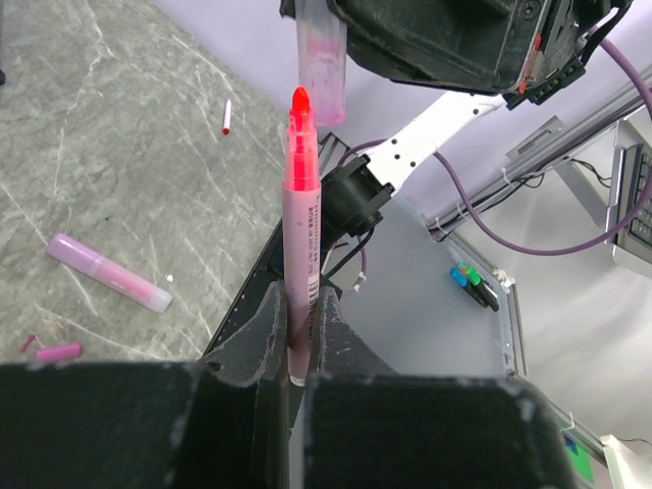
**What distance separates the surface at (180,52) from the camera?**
Approximately 25 inches

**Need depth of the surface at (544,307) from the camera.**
Approximately 41 inches

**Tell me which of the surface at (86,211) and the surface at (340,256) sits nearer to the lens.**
The surface at (86,211)

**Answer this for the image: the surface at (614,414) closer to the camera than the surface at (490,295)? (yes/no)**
No

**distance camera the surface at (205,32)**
Approximately 28 inches

